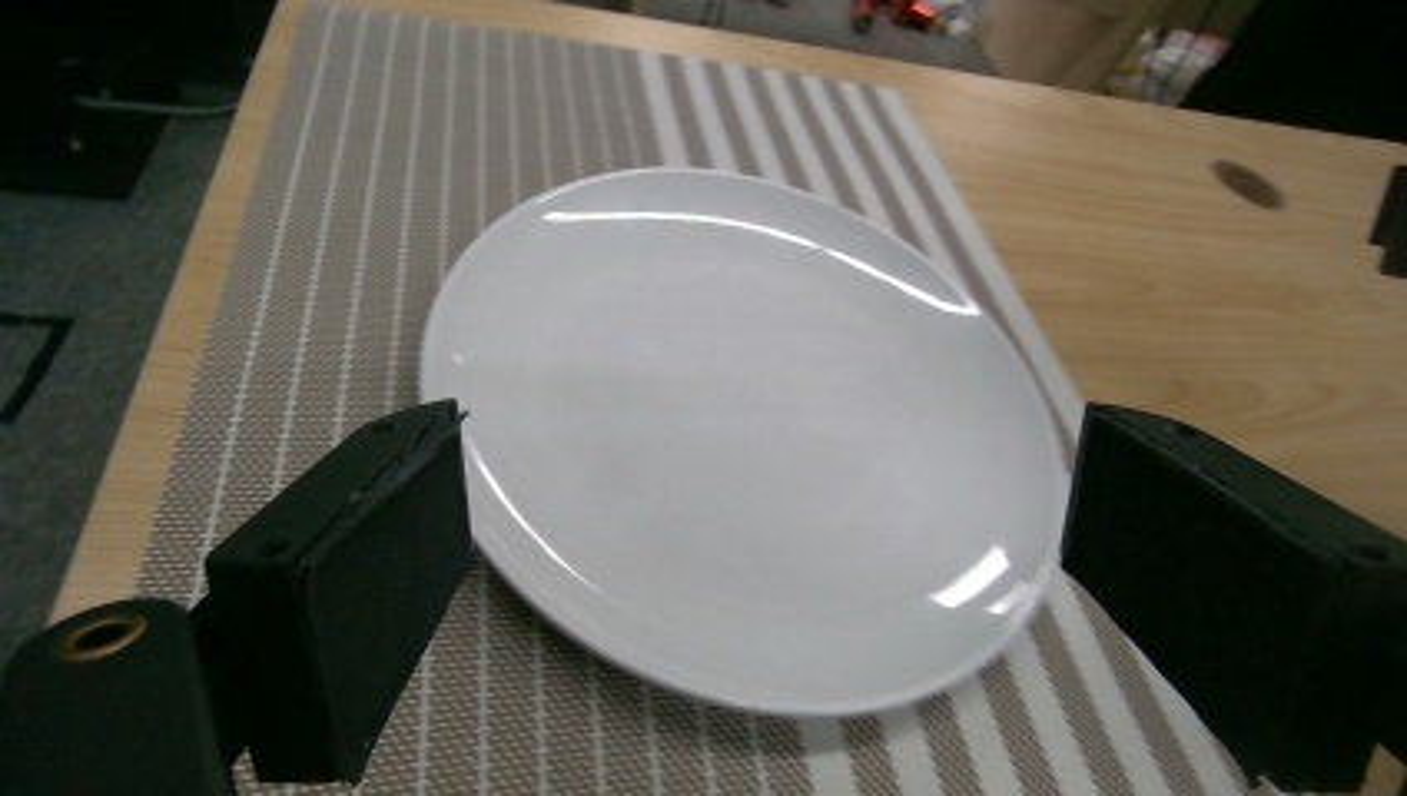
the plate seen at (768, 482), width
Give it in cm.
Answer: approximately 19.0 centimetres
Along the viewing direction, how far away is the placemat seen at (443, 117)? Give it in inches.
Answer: approximately 11.4 inches
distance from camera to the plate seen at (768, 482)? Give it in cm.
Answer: approximately 22.2 centimetres
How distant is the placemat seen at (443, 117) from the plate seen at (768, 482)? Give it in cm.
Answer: approximately 19.9 centimetres
